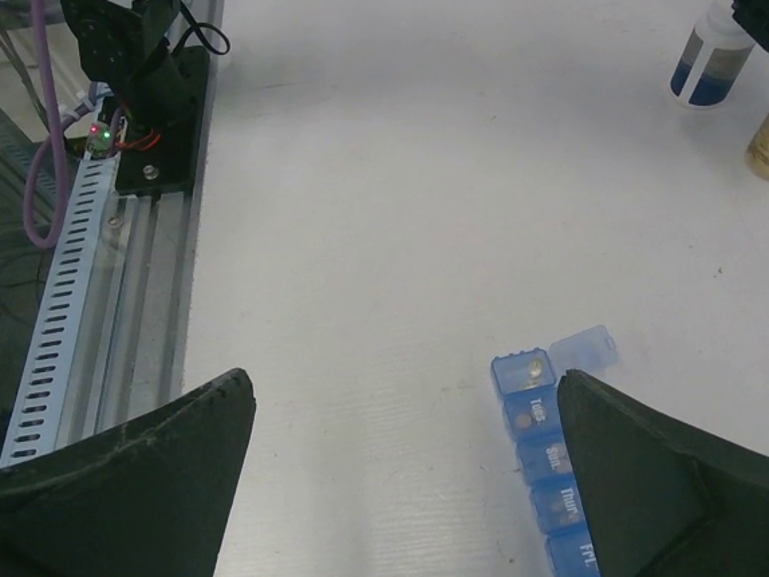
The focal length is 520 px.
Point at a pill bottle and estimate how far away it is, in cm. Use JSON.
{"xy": [718, 48], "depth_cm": 42.0}
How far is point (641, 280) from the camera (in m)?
0.393
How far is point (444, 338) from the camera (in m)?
0.381
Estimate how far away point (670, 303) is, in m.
0.382
